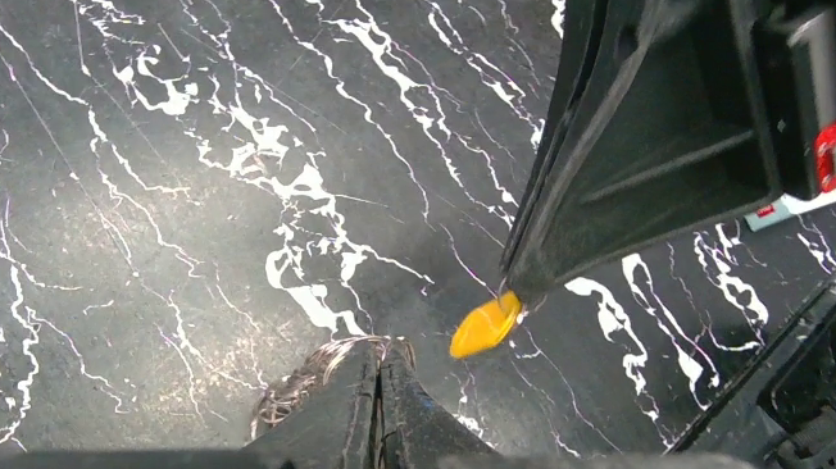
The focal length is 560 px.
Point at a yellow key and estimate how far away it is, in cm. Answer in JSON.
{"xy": [489, 323], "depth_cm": 19.4}
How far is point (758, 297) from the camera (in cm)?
37.9
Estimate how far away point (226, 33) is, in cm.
32.1
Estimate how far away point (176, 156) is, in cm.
28.8
